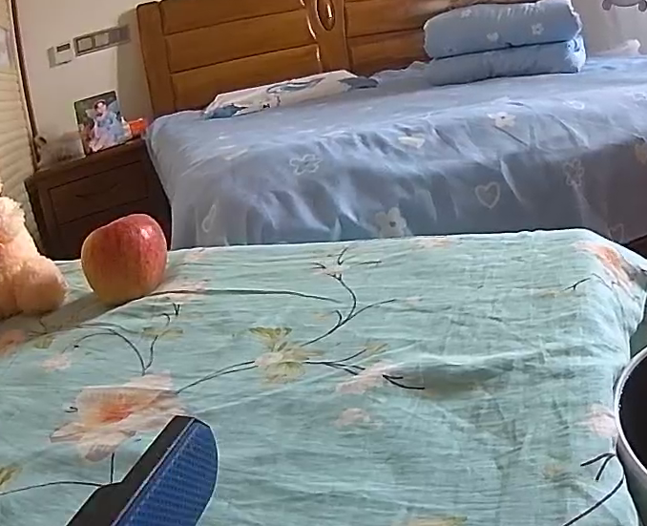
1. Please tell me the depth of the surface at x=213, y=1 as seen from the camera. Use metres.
About 2.50 m
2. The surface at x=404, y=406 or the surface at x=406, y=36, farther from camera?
The surface at x=406, y=36
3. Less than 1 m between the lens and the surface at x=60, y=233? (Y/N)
N
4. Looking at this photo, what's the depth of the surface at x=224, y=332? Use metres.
About 0.46 m
